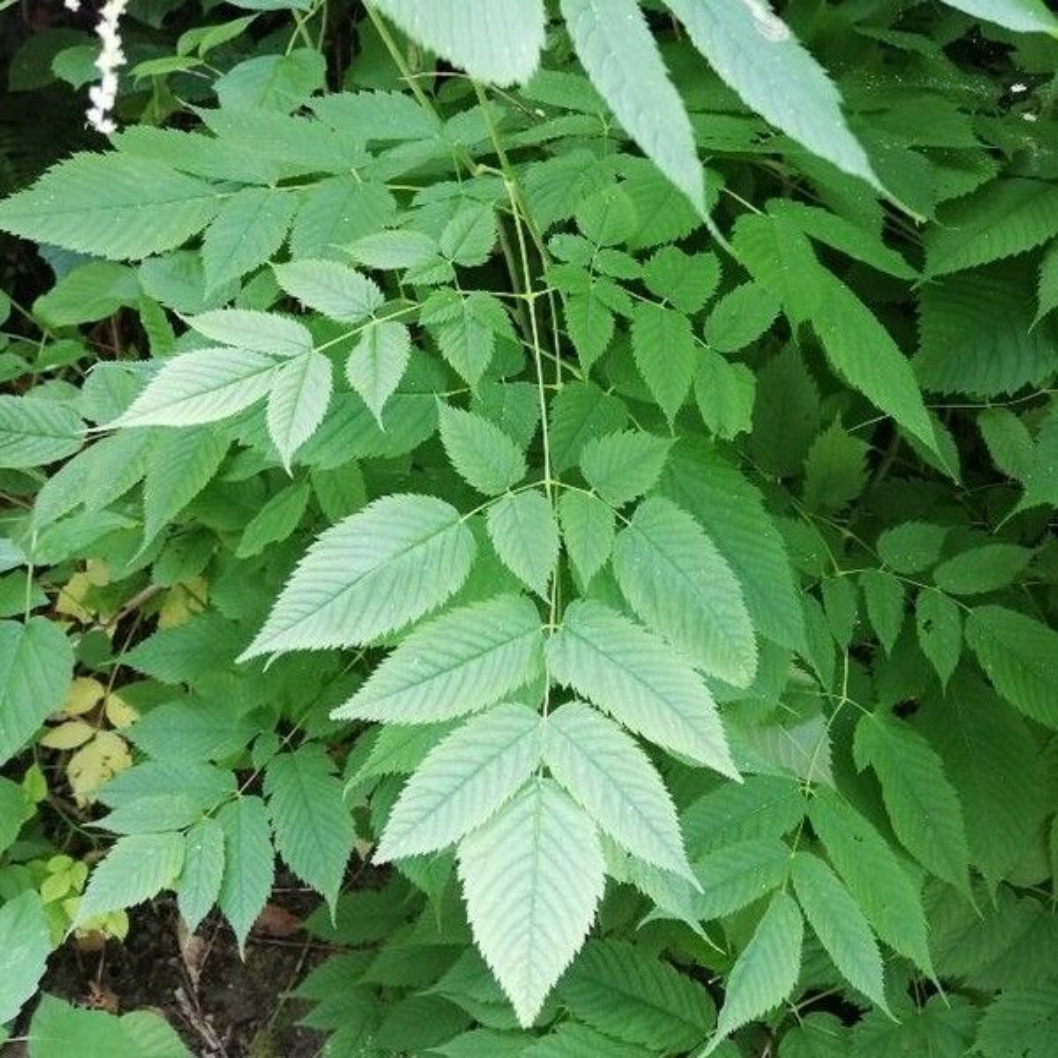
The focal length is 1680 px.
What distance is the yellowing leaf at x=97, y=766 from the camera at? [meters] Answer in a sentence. The camera sees the yellowing leaf at x=97, y=766 at a depth of 0.933 metres.
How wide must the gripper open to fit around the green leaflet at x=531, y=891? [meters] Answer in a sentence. Measured across, the green leaflet at x=531, y=891 comes to 0.044 metres.
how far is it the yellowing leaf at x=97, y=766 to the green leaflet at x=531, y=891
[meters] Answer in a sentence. The green leaflet at x=531, y=891 lies at a distance from the yellowing leaf at x=97, y=766 of about 0.464 metres.
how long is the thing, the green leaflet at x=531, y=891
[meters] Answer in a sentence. From one end to the other, the green leaflet at x=531, y=891 is roughly 0.078 metres.
